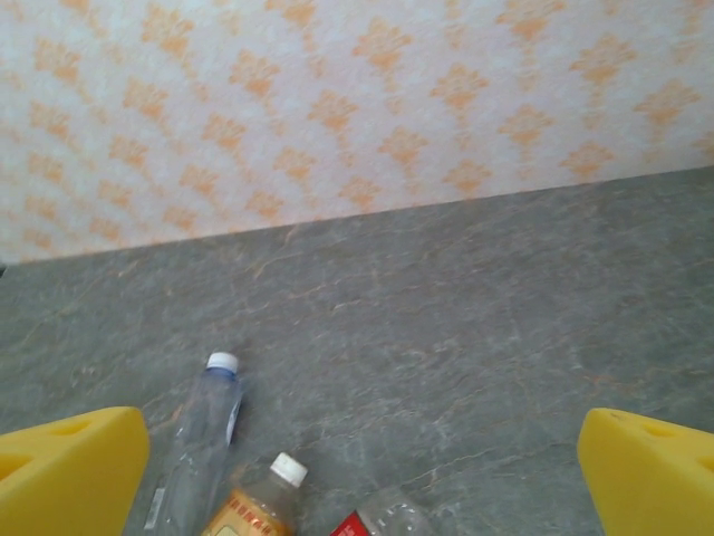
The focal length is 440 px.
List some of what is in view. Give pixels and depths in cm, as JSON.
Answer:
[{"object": "white cap", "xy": [223, 362], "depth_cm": 47.2}]

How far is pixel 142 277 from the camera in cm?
65.5

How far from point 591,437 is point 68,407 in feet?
2.057

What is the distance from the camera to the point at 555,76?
17.65 inches

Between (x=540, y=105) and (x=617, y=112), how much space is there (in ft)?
0.277

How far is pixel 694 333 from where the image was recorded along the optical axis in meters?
0.404

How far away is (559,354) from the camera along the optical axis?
1.393ft

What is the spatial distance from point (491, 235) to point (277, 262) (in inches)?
11.24

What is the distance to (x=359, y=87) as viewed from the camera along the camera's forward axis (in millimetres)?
477

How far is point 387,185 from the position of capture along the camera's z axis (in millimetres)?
580

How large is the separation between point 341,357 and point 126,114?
392mm

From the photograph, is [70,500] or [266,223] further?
[266,223]

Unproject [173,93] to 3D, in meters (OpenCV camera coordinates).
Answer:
(-0.217, -0.197, 0.500)

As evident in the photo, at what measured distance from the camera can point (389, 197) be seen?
59.5 centimetres

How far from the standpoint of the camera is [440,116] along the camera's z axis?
49.6cm

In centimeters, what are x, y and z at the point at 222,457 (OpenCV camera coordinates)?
(-14.0, 19.4, 43.6)

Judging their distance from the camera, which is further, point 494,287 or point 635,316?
point 494,287

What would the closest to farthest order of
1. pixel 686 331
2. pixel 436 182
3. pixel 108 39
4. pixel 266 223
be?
pixel 686 331 → pixel 108 39 → pixel 436 182 → pixel 266 223
